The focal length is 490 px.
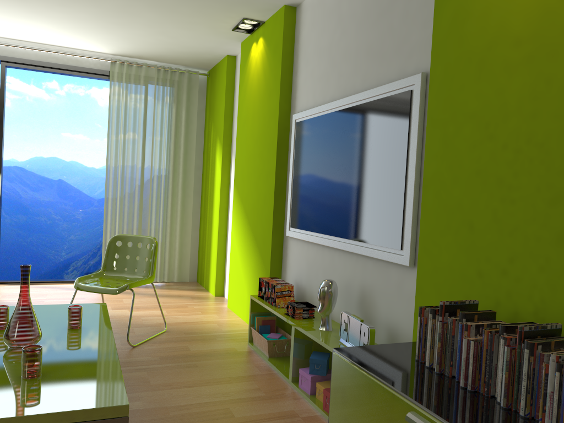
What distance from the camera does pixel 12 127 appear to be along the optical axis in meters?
10.7

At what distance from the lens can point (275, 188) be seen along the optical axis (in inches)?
152

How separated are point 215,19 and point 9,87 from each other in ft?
27.7

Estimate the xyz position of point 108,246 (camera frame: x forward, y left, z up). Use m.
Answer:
(4.00, 1.42, -0.29)

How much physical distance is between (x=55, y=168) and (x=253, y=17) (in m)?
8.57

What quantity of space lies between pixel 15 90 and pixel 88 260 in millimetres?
4077

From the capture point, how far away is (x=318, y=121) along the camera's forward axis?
11.0 feet

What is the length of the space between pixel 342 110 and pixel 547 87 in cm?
151

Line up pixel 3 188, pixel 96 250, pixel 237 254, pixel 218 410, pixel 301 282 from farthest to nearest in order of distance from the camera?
pixel 96 250
pixel 3 188
pixel 237 254
pixel 301 282
pixel 218 410

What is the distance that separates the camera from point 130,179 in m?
5.69

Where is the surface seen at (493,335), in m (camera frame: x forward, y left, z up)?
(1.46, -0.63, -0.37)

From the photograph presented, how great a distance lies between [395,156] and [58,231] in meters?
10.4

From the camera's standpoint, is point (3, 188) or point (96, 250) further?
point (96, 250)

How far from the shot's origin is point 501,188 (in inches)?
70.1

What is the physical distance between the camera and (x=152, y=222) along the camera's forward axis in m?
5.83

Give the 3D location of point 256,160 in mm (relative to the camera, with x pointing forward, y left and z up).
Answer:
(4272, 224, 446)

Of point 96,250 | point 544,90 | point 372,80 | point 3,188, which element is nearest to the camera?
point 544,90

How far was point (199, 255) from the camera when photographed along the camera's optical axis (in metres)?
6.10

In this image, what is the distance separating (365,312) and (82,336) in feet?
5.05

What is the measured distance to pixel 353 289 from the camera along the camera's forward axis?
289cm

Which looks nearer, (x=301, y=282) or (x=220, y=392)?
(x=220, y=392)

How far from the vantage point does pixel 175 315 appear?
14.6ft
